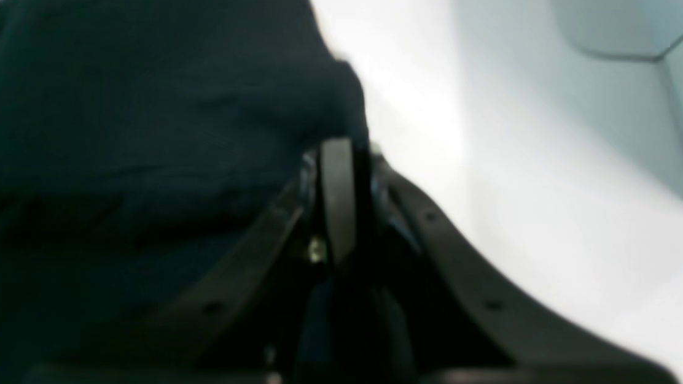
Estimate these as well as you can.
**Tell me the distance from the camera to the point at x=102, y=218. Measure in inches.**
~6.0 in

**Tell me the distance from the camera to the point at x=210, y=192. Measure in inches.**
~6.1 in

**Tell me the distance from the camera to the point at x=114, y=354. Measure in inches.**
~1.9 in

**Tell me the distance from the camera to the point at x=8, y=126. Measure in inches.**
~6.5 in

**Tell me the distance from the camera to the point at x=169, y=55. Measure in inches.**
~7.2 in

